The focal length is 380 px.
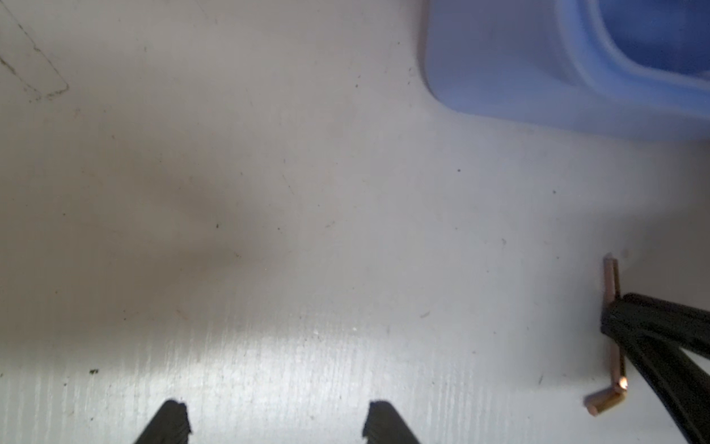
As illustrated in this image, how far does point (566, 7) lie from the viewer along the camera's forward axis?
0.329 ft

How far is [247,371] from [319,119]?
96 mm

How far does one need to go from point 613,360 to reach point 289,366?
16.8cm

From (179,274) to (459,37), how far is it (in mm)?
128

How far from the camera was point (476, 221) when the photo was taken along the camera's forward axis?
7.12 inches

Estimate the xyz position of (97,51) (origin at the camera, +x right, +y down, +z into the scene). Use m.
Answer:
(-0.088, -0.055, 0.113)

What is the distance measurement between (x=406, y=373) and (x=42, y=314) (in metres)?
0.145

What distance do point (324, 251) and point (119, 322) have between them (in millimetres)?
81

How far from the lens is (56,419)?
117 mm

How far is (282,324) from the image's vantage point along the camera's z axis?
149mm

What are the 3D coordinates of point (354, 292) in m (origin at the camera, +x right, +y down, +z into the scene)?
(-0.002, 0.027, 0.160)

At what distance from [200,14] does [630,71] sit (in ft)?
0.416

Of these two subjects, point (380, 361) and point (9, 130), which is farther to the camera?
point (380, 361)

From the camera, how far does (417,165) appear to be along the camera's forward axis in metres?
0.167

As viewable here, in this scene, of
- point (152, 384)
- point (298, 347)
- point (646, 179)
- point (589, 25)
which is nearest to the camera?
point (589, 25)

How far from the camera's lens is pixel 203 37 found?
0.417 ft

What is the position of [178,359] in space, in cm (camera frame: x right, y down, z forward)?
(-6.6, 4.8, 13.3)

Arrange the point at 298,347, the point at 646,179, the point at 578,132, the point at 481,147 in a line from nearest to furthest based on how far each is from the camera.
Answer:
1. the point at 298,347
2. the point at 481,147
3. the point at 578,132
4. the point at 646,179

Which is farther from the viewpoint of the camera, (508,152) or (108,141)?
(508,152)

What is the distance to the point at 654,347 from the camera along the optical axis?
0.658ft

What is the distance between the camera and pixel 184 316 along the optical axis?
133 mm

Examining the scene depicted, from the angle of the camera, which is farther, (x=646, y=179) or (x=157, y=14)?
(x=646, y=179)

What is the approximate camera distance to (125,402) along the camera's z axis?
127mm
